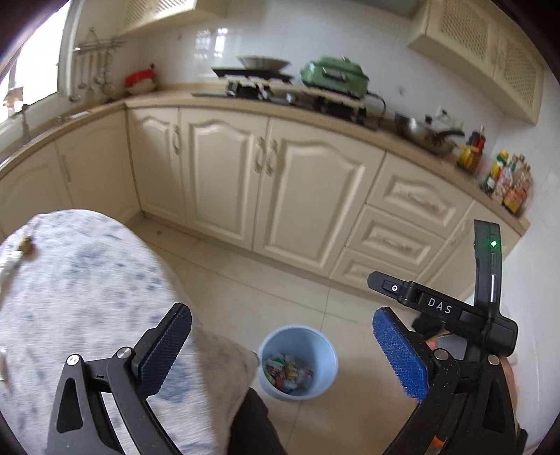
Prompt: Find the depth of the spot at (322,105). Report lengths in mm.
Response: 686 mm

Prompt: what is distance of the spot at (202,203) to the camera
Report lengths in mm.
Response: 927 mm

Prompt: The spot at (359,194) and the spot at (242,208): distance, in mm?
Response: 465 mm

